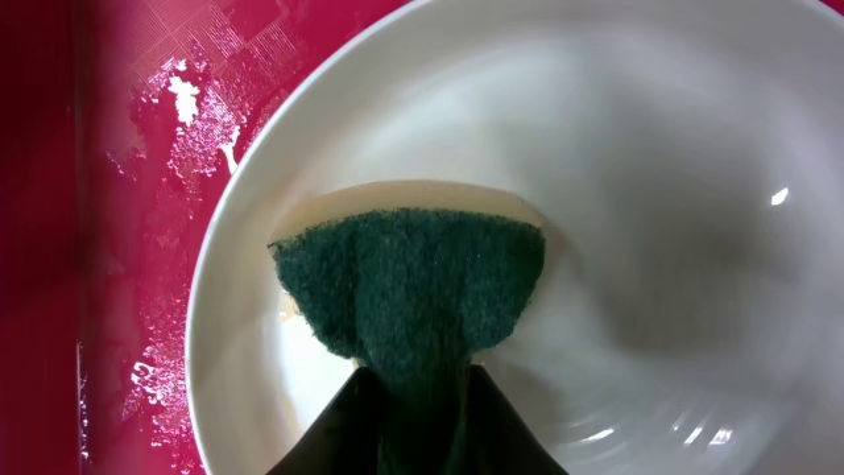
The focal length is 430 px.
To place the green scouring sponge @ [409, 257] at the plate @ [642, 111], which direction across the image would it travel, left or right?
right
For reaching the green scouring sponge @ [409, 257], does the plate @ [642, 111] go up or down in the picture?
down
